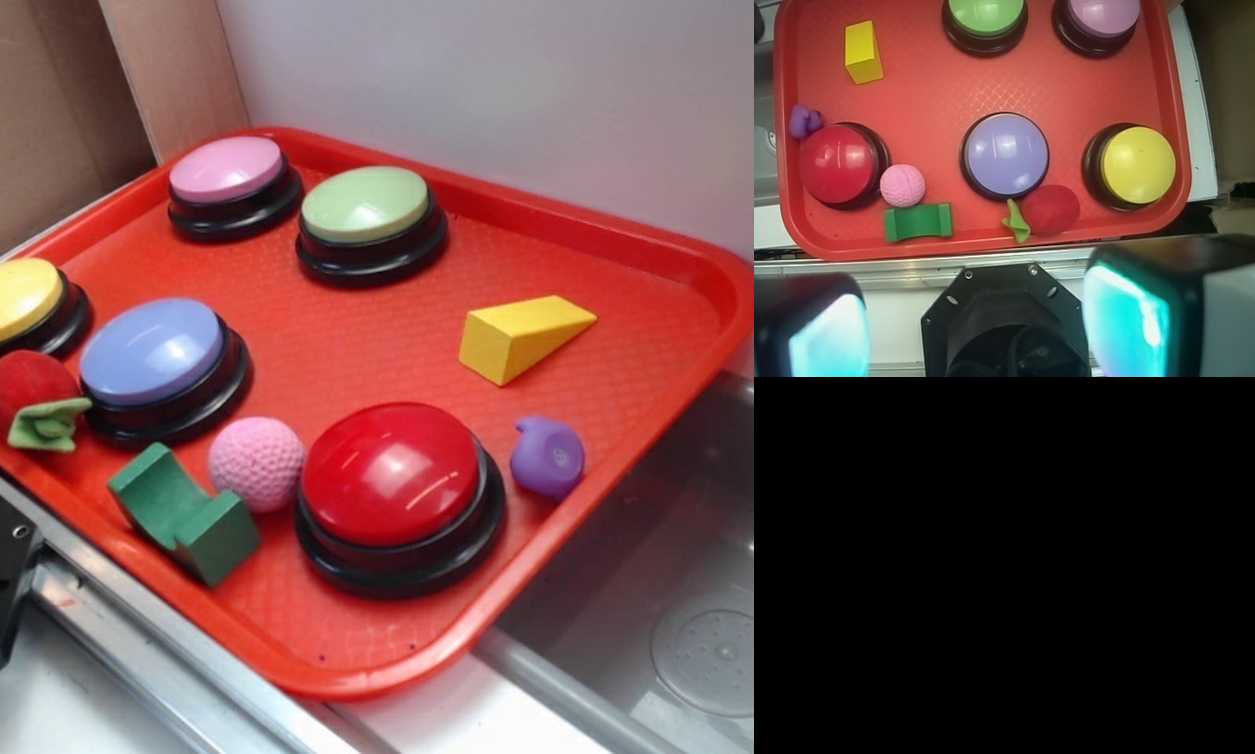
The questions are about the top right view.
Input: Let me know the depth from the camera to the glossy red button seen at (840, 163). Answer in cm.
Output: about 27.3 cm
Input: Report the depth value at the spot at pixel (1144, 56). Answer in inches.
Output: about 13.6 in
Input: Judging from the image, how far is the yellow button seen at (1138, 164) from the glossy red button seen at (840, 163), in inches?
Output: about 11.8 in
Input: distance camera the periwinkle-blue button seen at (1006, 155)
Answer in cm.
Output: about 29.4 cm
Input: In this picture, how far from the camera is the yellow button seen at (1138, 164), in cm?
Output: about 29.8 cm
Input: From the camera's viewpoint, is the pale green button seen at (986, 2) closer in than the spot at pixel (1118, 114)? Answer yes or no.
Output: yes
